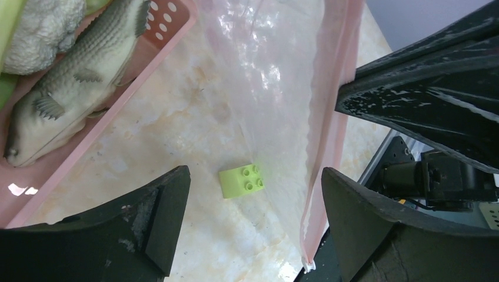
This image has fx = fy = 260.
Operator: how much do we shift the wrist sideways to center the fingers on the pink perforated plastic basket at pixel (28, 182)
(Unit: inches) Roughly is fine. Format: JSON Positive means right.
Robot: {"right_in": -7}
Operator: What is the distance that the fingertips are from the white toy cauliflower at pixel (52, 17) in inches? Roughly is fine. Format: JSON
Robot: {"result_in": 7}
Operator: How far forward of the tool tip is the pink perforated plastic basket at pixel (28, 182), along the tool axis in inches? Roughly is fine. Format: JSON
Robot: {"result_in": 1}
